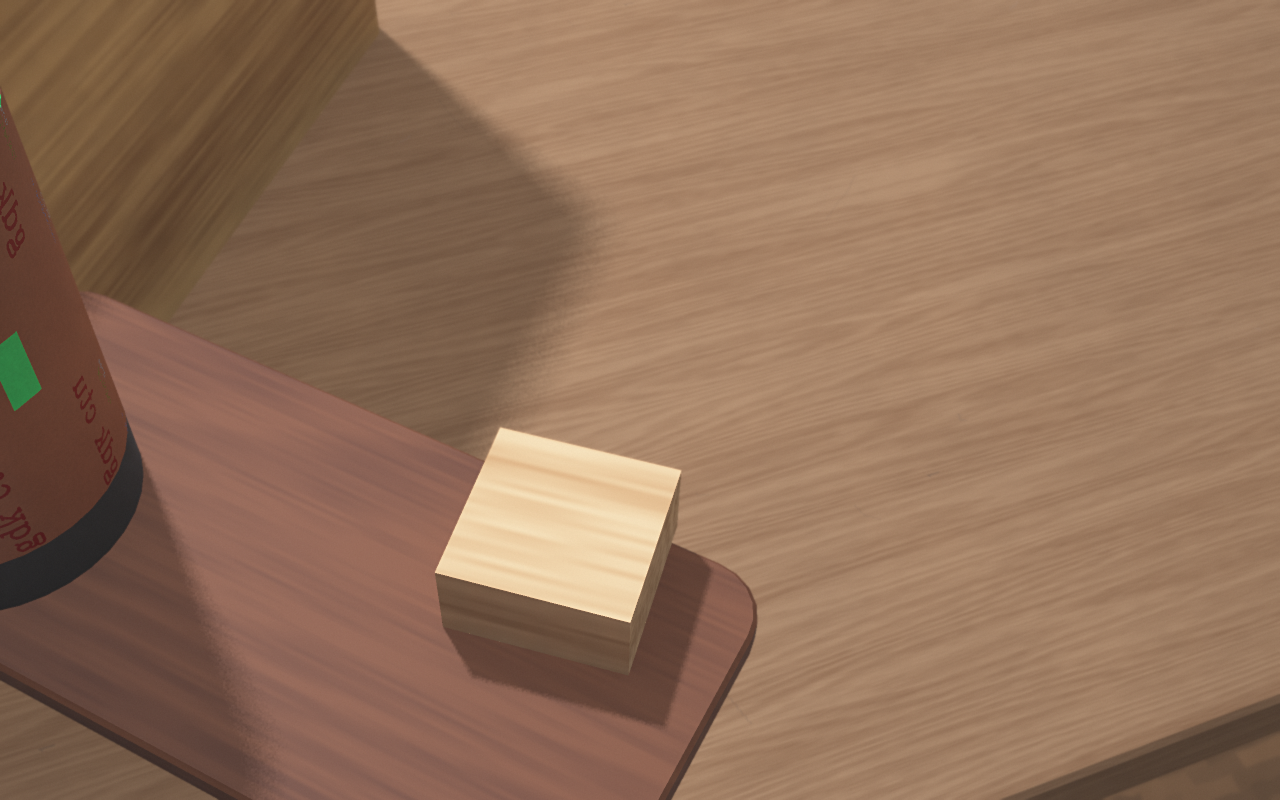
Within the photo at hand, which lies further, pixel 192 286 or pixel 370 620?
pixel 192 286

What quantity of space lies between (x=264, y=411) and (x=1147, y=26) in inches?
20.19

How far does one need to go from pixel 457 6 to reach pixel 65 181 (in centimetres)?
26.8

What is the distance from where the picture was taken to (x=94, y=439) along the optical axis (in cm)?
29.0

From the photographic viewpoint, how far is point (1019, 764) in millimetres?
436

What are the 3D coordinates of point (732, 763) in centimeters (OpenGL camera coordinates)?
(2.8, -10.9, -43.4)

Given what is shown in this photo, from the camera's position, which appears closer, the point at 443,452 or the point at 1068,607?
the point at 443,452

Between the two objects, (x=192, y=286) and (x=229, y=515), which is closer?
(x=229, y=515)

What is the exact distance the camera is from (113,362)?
0.342 meters

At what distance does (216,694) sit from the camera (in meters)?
0.286

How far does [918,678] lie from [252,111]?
33.3cm

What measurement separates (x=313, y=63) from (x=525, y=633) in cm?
38.9

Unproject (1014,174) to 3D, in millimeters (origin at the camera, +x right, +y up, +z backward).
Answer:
(159, 96, -613)

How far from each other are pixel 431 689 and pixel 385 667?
0.43 inches

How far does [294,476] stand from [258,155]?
0.970 feet

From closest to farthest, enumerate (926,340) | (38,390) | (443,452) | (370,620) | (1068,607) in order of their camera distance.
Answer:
(38,390) → (370,620) → (443,452) → (1068,607) → (926,340)

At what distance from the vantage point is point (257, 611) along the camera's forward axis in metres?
0.299

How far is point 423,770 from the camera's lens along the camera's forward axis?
0.908 ft

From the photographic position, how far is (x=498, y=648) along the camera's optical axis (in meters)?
0.295

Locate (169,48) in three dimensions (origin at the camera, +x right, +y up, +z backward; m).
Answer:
(-0.163, 0.122, -0.501)

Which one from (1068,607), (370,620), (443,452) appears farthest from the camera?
(1068,607)

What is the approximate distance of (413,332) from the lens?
0.545 meters

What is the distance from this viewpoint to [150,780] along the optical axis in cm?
42.6
